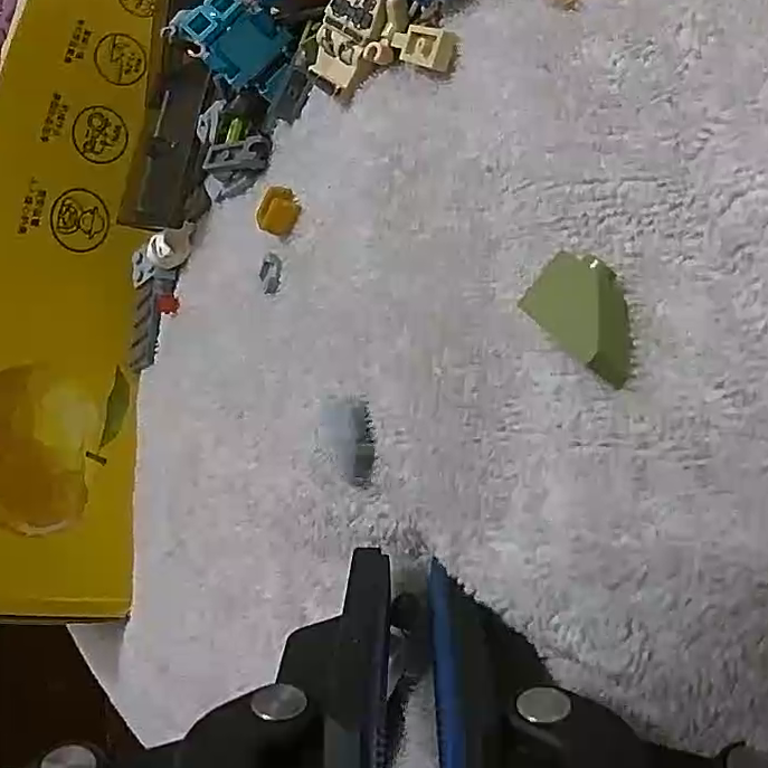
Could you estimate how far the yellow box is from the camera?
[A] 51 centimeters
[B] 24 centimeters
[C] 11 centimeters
[B] 24 centimeters
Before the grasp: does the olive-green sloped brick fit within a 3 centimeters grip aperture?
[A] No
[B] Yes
[B] Yes
